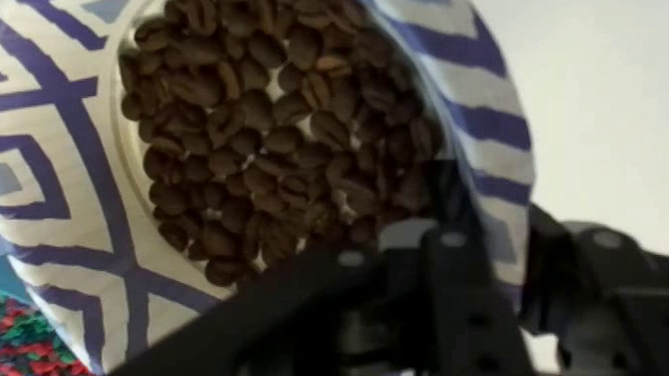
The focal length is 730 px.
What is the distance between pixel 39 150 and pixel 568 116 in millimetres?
183

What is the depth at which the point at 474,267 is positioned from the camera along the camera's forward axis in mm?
121

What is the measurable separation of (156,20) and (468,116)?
0.093 m

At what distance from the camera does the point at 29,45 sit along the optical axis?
179mm

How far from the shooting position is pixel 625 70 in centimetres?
25.5

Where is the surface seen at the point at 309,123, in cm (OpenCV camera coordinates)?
(-0.6, -1.6, 17.7)

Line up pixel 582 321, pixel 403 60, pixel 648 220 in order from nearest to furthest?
pixel 582 321 → pixel 403 60 → pixel 648 220

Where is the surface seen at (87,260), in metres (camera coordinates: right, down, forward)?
(-0.067, 0.020, 0.199)

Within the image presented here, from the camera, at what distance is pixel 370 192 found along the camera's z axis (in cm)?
17.5

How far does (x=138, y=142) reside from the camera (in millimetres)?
203

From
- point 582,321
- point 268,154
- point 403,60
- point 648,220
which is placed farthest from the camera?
point 648,220

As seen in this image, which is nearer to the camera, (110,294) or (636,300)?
(636,300)

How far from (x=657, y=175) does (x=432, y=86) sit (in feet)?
0.559

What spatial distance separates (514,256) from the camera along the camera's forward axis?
131mm

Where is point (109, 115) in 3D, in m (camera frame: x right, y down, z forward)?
(-0.062, -0.020, 0.200)

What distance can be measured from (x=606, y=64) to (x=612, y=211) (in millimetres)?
62

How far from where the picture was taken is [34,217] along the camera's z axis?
7.64 inches

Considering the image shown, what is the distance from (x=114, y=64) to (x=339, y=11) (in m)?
0.068

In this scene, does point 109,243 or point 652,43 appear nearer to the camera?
point 109,243

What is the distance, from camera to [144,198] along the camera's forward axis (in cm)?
20.7

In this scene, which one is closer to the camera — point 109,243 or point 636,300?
point 636,300

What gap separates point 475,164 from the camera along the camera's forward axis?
0.132 m
